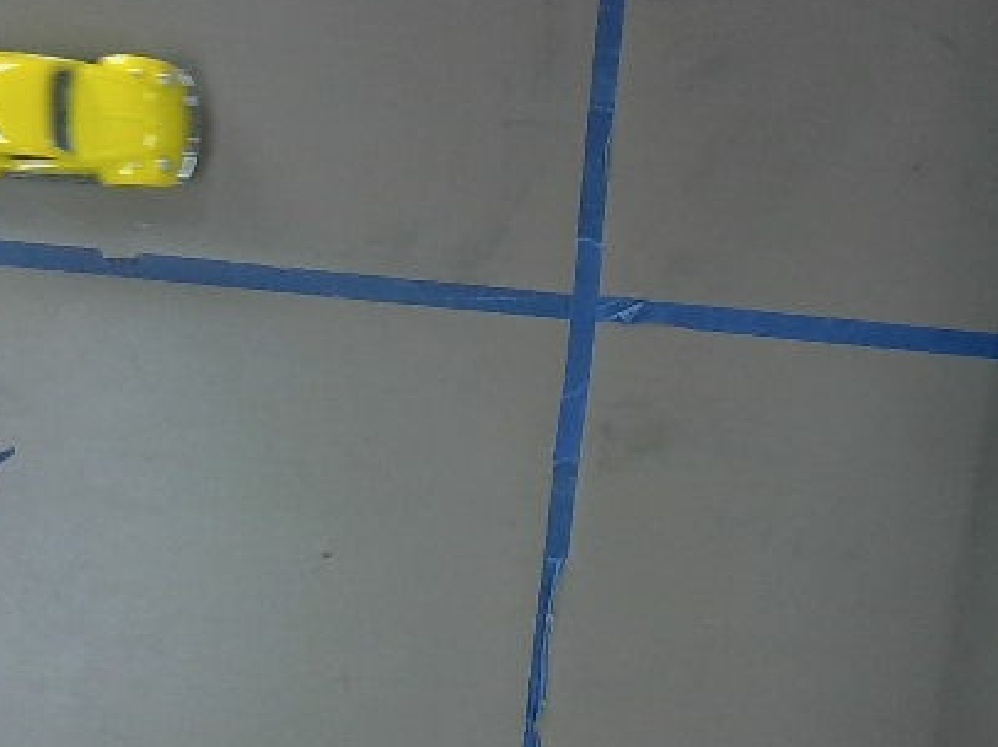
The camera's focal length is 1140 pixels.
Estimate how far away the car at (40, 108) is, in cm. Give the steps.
True size: about 4.4 cm
Edges: (37, 175), (44, 55)
Apparent size = sqrt((44 - 37)^2 + (175 - 55)^2) = 120 px
Distance = focal length * true size / apparent size = 1140 * 4.4 / 120 = 41.8 cm
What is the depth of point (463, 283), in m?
0.450
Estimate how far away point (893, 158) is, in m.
0.443
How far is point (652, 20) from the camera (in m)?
0.436
